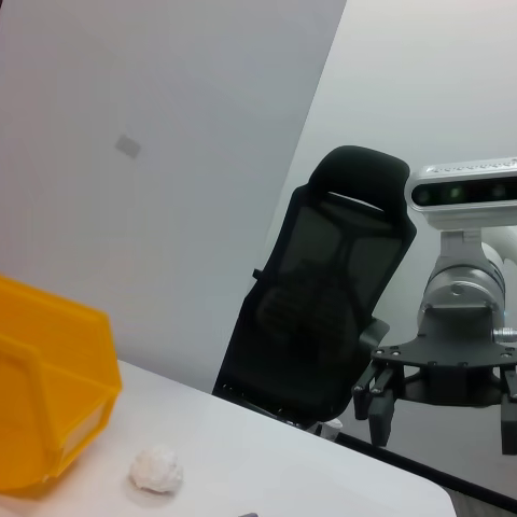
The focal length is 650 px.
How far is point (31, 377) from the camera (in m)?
0.454
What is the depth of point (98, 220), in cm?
84.7
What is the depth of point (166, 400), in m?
0.763
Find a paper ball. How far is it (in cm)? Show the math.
Pixel: (157, 470)
Opposite edges: (132, 462), (183, 477)
Span in pixels = sqrt((183 - 132)^2 + (477 - 462)^2) = 53 px
Real span ≈ 4.5 cm
Distance from the camera = focal length * real span / span in pixels = 650 * 4.5 / 53 = 55.2 cm
